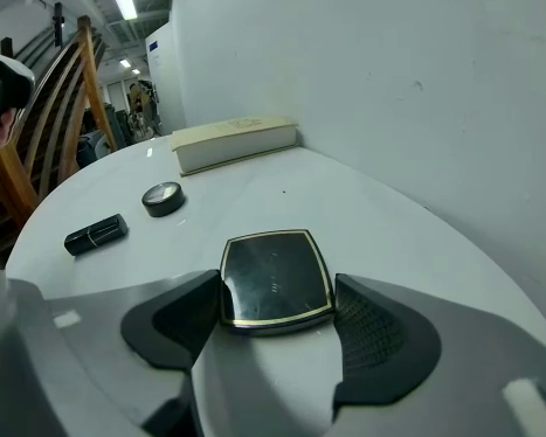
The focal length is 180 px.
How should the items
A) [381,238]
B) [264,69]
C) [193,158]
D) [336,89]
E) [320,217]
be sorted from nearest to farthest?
1. [381,238]
2. [320,217]
3. [336,89]
4. [193,158]
5. [264,69]

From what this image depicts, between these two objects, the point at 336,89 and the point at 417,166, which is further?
the point at 336,89

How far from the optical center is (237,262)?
109 mm

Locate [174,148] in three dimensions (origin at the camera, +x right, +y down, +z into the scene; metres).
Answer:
(-0.144, -0.097, 0.225)

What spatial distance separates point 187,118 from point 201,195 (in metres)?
2.679

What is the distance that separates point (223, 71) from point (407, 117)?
2.187ft

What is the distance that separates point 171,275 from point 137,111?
455.3cm

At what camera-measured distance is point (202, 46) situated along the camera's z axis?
628 millimetres

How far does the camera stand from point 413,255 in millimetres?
126

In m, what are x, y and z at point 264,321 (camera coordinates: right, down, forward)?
(-0.005, 0.061, 0.099)

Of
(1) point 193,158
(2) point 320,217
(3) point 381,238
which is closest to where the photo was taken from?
(3) point 381,238

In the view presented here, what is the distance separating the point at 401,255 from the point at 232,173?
232 millimetres

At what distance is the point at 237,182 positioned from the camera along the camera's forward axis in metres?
0.231

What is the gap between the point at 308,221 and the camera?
0.169 m

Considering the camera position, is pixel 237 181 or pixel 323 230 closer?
pixel 323 230

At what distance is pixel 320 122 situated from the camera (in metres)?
0.256

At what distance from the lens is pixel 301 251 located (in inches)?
4.32

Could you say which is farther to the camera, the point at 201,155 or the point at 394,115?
the point at 201,155

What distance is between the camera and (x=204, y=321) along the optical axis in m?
0.080

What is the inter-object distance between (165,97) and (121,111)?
1155 mm

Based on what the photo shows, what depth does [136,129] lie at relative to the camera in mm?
2980

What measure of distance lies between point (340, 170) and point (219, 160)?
0.633 feet

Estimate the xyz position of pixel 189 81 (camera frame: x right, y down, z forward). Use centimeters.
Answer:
(-75.5, -118.6, 119.7)
